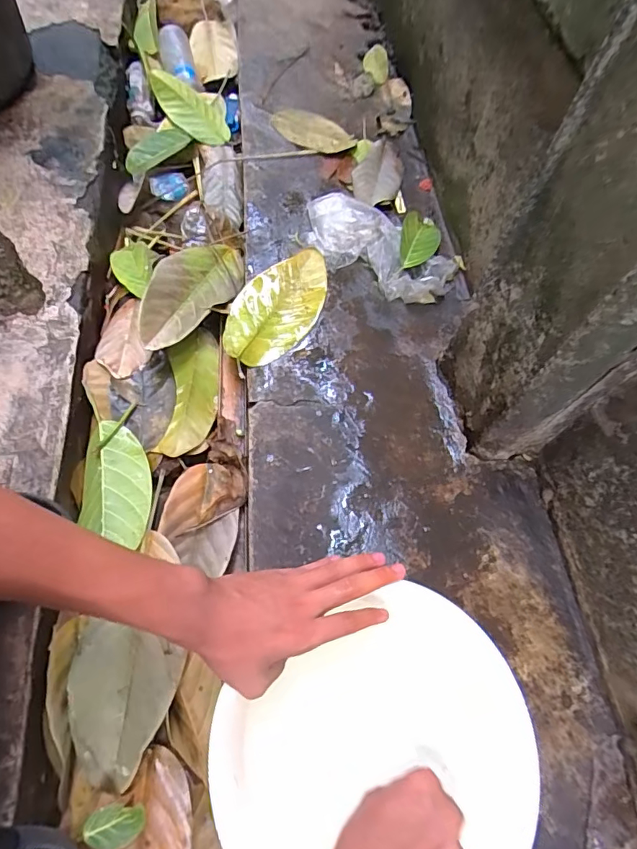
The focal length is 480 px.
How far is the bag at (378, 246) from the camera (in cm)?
69.1
